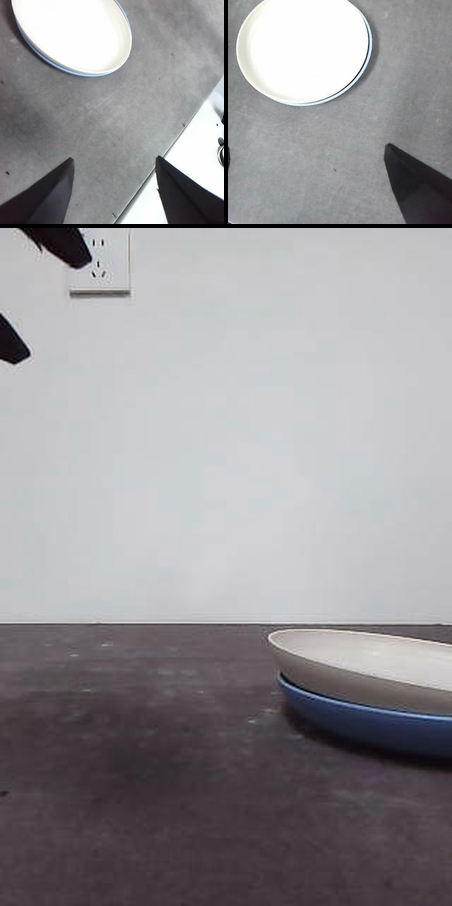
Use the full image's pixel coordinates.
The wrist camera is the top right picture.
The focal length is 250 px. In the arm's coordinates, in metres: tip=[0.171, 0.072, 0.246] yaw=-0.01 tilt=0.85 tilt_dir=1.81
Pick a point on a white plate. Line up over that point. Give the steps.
White plate: pixel (302, 44)
Going straight down, the gripper lands at: (352, 191)
Error right in the picture ≈ -0.064 m
Error up in the picture ≈ 0.228 m
Picture right, in the arm's axes = (cos(yaw), sin(yaw)) = (cos(-0.01), sin(-0.01)) = (1.000, -0.010)
Picture up, in the arm's axes = (-sin(yaw), cos(yaw)) = (0.010, 1.000)
Move = error right × picture right + error up × picture up = -0.064 × (1.000, -0.010) + 0.228 × (0.010, 1.000) = (-0.062, 0.229) m
Target = tip + move = (0.171, 0.072) + (-0.062, 0.229) = (0.109, 0.301) m
Length of the move = √((-0.062)² + 0.229²) = 0.237 m
Lined up before the move (within 0.02 m)? 0.237 ≥ 0.02, so no
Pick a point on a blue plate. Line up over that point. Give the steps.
Blue plate: pixel (368, 55)
Going straight down, the gripper lands at: (352, 191)
Error right in the picture ≈ 0.039 m
Error up in the picture ≈ 0.182 m
Picture right, in the arm's axes = (cos(yaw), sin(yaw)) = (cos(-0.01), sin(-0.01)) = (1.000, -0.010)
Picture up, in the arm's axes = (-sin(yaw), cos(yaw)) = (0.010, 1.000)
Move = error right × picture right + error up × picture up = 0.039 × (1.000, -0.010) + 0.182 × (0.010, 1.000) = (0.041, 0.182) m
Target = tip + move = (0.171, 0.072) + (0.041, 0.182) = (0.212, 0.254) m
Length of the move = √(0.041² + 0.182²) = 0.187 m
Lined up before the move (within 0.02 m)? 0.187 ≥ 0.02, so no
